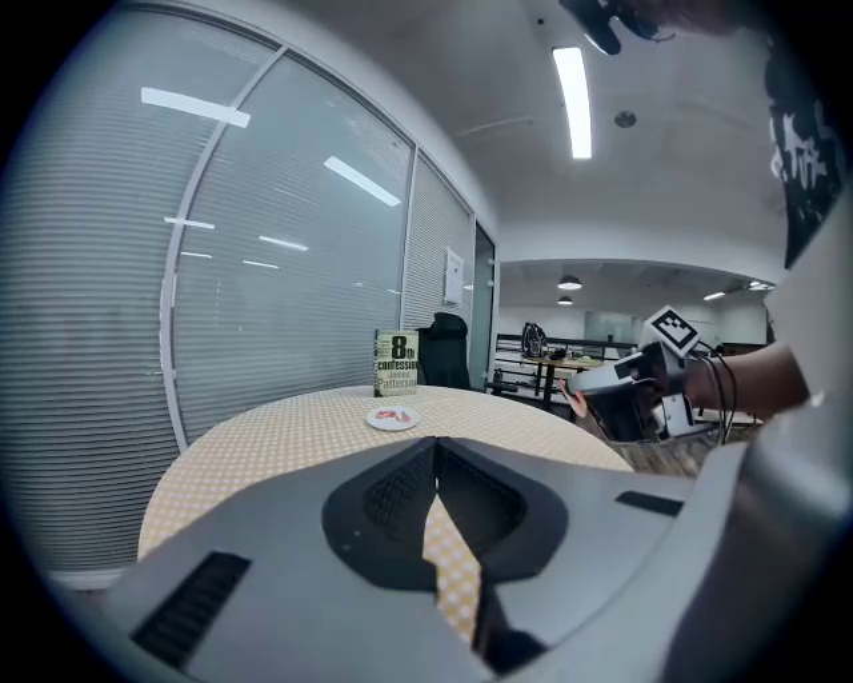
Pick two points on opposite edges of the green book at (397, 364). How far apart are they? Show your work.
Real size ≈ 15.9 cm
Opposite edges: (376, 364), (417, 364)
Size in pixels = 417 - 376 = 41 px
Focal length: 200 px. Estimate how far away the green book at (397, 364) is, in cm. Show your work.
Depth = focal length · real size / size in pixels = 200 · 15.9 / 41 = 77.6 cm
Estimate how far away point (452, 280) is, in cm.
174.7
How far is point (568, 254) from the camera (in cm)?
237.7
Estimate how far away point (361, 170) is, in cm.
86.3
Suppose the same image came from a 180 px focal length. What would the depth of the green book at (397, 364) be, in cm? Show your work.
Depth = focal length · real size / size in pixels = 180 · 15.9 / 41 = 69.8 cm
